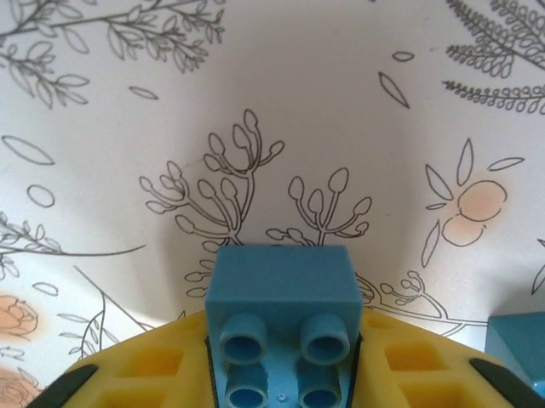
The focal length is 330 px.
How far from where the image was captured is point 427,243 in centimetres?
8.0

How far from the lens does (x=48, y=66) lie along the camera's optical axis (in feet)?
0.215

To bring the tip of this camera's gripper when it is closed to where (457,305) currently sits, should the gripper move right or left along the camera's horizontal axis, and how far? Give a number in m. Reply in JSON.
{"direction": "right", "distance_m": 0.047}

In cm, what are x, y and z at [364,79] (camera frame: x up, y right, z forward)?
(2.4, 1.7, 6.4)

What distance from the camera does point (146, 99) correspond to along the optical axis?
6.7cm

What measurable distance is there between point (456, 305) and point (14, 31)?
0.387ft

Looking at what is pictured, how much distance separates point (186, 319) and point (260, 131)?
0.050m

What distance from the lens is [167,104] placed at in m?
0.068

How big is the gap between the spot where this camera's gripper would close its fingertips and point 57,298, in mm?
65

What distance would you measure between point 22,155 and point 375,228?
8.3 centimetres

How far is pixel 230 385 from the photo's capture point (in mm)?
72

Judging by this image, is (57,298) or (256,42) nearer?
(256,42)

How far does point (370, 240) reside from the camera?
0.080m

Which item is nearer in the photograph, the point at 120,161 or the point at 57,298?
the point at 120,161

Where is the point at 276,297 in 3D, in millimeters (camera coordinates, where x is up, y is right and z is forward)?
(-19, 0, 66)

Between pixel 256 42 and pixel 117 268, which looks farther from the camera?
pixel 117 268

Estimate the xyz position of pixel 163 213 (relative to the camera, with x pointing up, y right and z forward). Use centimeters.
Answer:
(-0.2, -2.7, 8.0)

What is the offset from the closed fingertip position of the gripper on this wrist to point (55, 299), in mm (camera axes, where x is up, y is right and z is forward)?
(7, -65, 1)

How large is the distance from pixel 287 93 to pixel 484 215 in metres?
0.053

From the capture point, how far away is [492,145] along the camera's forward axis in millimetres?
68

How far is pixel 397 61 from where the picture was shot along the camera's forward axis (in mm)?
62

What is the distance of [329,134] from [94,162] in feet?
0.172

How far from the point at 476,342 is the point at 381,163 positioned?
0.064 metres

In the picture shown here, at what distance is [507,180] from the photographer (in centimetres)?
7.2
